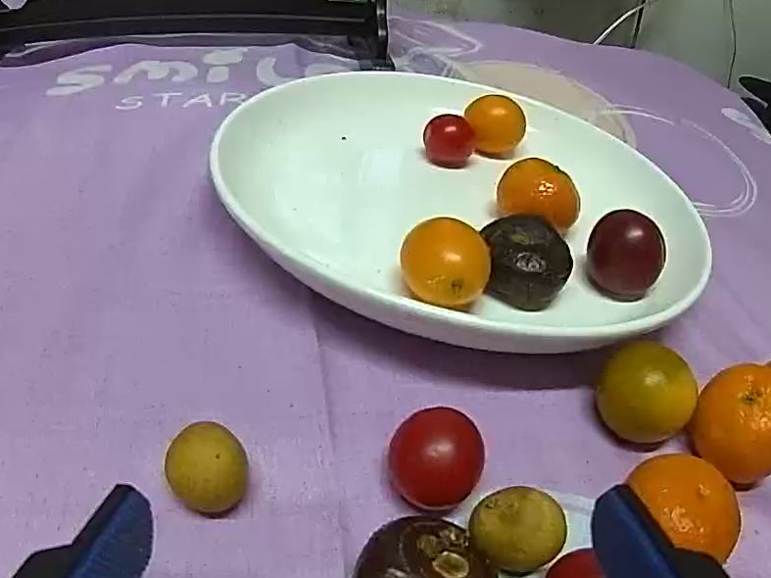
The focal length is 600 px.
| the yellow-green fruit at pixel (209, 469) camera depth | 0.161 m. |
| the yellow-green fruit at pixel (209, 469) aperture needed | 0.026 m. |
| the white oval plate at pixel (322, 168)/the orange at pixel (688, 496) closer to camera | The orange. |
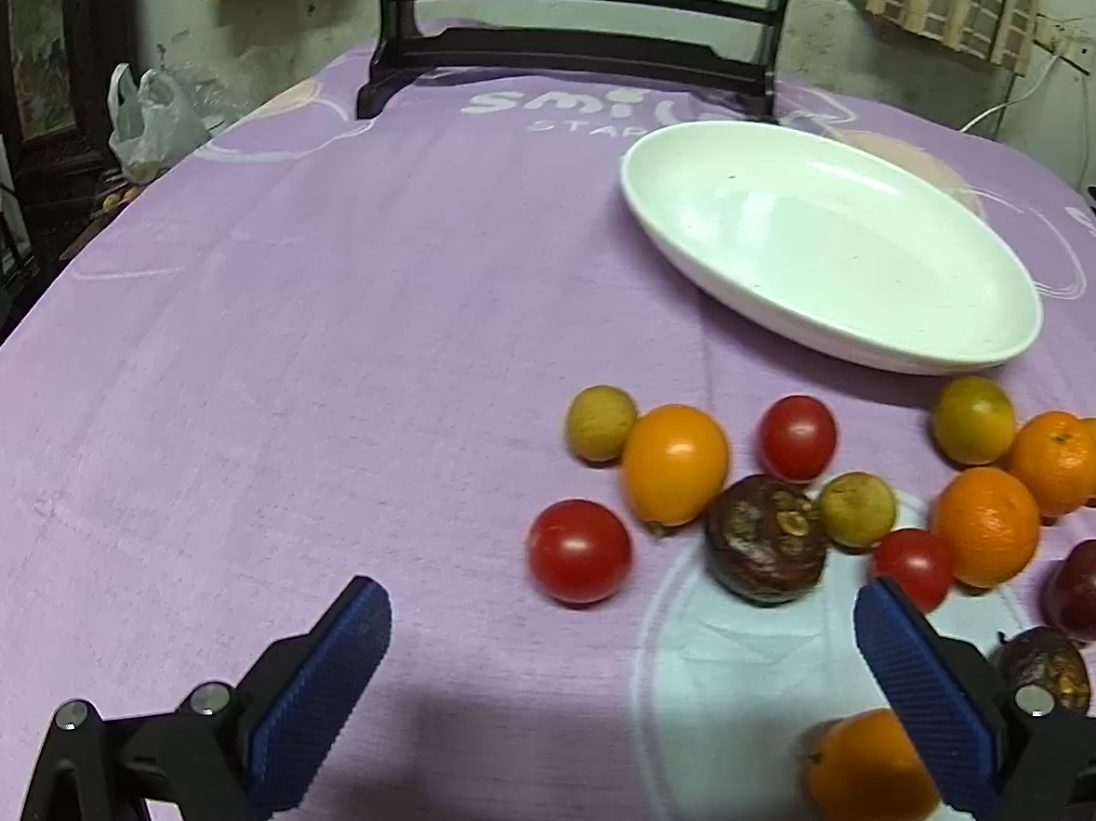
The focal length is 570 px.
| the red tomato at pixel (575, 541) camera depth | 0.151 m. |
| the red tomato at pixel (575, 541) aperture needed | 0.029 m. |
